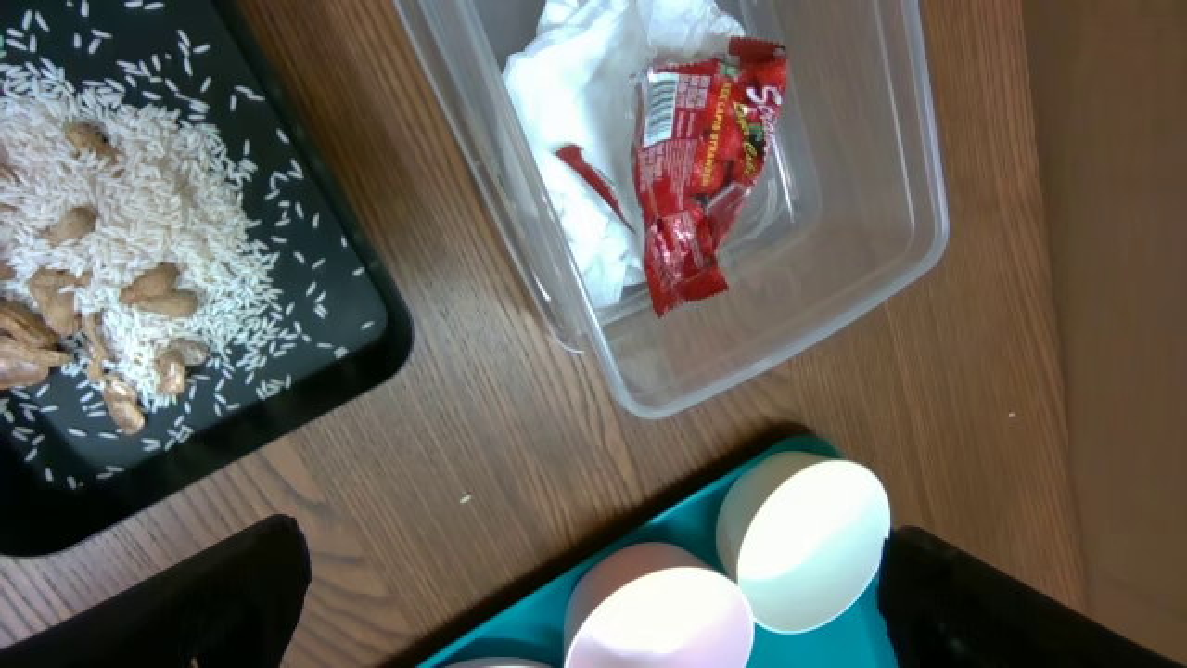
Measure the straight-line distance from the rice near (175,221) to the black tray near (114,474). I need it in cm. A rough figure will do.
12 cm
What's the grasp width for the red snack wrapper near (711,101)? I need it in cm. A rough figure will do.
6 cm
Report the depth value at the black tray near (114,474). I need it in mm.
275 mm
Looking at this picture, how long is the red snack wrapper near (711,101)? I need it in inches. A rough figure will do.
5 in
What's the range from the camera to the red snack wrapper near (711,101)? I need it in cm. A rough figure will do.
27 cm
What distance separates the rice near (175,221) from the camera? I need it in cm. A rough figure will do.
25 cm
